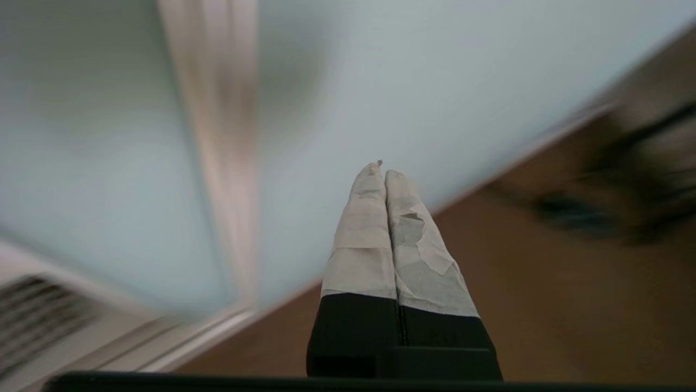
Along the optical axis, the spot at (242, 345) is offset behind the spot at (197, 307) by 0.27 meters.
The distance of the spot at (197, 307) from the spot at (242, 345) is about 0.32 meters.
